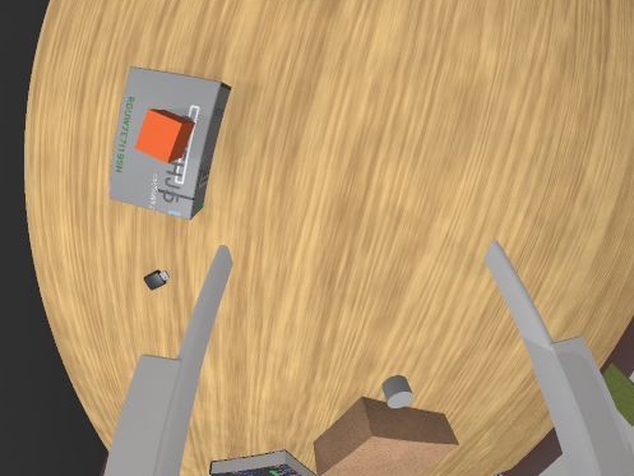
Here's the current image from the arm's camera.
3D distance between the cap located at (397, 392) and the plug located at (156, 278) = 28 cm
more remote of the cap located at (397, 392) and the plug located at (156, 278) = The cap
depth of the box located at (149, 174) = 19 cm
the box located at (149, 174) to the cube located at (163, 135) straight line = 4 cm
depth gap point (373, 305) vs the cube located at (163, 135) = 12 cm
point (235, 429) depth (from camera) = 35 cm
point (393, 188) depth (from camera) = 24 cm
